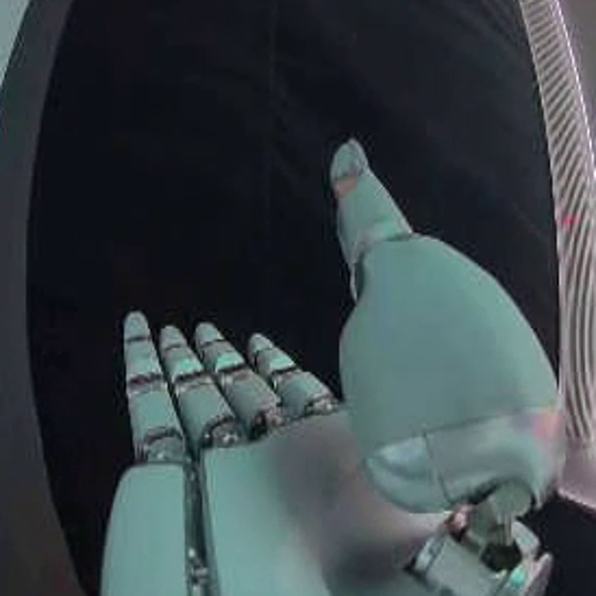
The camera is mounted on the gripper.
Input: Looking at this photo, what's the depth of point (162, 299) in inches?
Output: 20.8 inches
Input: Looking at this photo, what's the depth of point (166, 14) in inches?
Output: 19.6 inches
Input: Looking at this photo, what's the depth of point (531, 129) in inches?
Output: 32.9 inches
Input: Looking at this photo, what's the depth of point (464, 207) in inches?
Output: 28.9 inches
